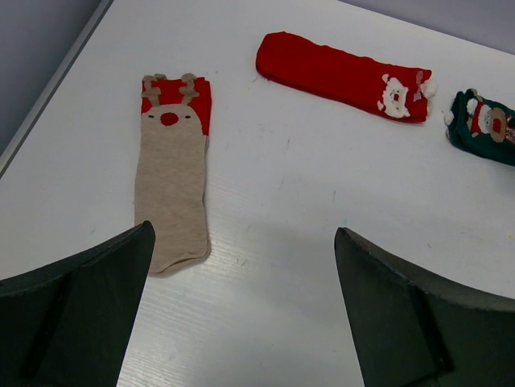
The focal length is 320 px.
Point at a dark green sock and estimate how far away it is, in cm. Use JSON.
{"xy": [479, 122], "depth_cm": 41.6}
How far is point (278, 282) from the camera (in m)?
0.342
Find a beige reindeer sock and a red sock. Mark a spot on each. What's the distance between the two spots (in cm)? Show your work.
Beige reindeer sock: pixel (175, 105), depth ~ 38.5 cm
Red sock: pixel (392, 92), depth ~ 42.1 cm
Difference in the image plane ~ 28.3 cm
Depth difference = 42.1 - 38.5 = 3.6 cm
Straight-line distance = sqrt(difference in the image plane**2 + depth difference**2) = sqrt(28.3**2 + 3.6**2) = 28.5 cm
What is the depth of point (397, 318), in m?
0.084
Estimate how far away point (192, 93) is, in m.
0.391
